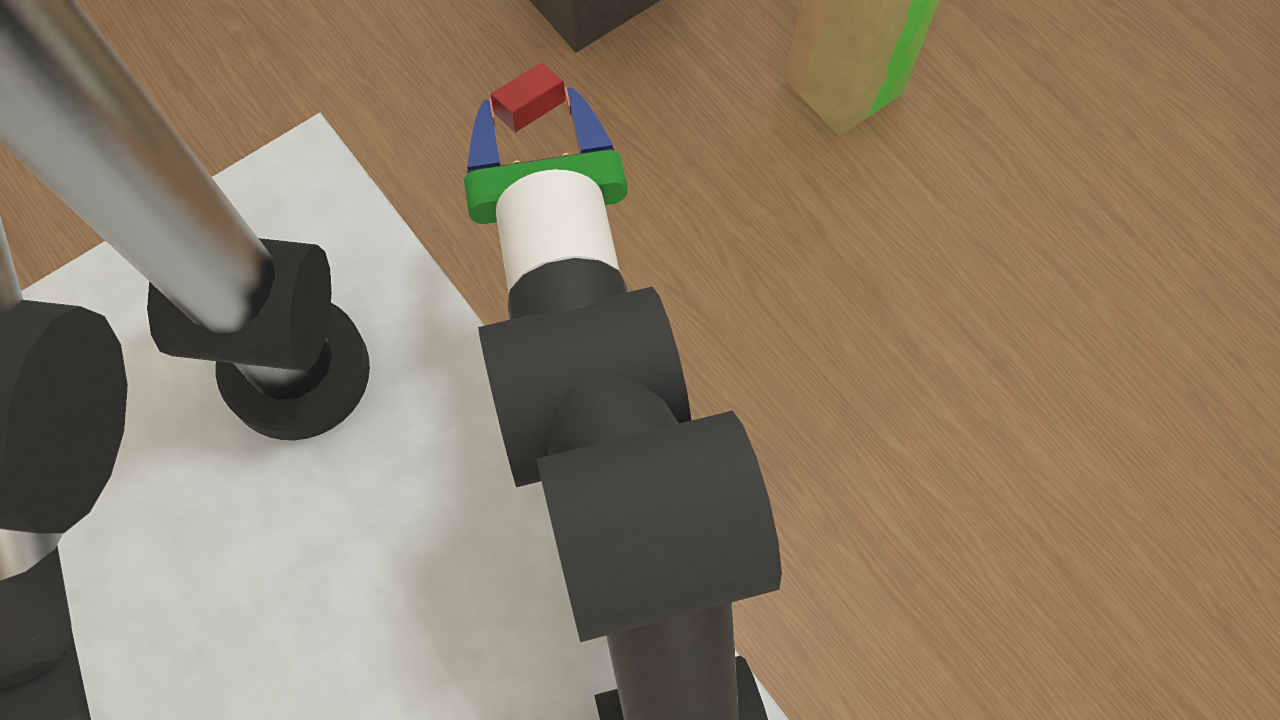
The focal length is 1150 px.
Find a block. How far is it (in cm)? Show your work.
Pixel: (528, 97)
Edge pixels: (497, 116), (559, 77)
Apparent size = sqrt((559 - 497)^2 + (116 - 77)^2) = 73 px
Actual size ≈ 5.4 cm
Depth = focal length * actual size / apparent size = 1150 * 5.4 / 73 = 85.1 cm
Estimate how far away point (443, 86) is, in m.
2.09
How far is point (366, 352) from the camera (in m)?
1.00
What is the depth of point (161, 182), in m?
0.63
